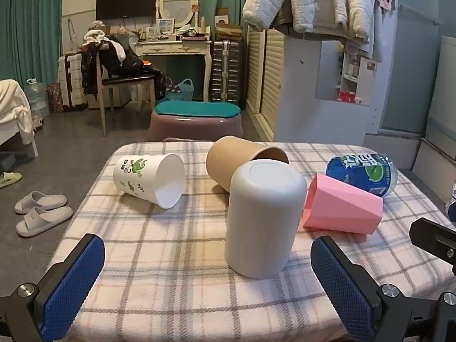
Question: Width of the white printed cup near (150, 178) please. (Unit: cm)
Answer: Looks like 6.0 cm.

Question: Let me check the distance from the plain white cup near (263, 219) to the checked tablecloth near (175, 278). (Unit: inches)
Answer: Close to 4.2 in.

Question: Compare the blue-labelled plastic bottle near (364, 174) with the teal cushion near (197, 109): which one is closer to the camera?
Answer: The closer one is the blue-labelled plastic bottle.

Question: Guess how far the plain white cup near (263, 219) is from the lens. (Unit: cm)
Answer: The camera is 19.8 cm from the plain white cup near (263, 219).

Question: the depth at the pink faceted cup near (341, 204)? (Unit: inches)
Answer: The pink faceted cup near (341, 204) sits about 10.2 in away.

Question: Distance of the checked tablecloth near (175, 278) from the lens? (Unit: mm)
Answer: That's 229 mm.

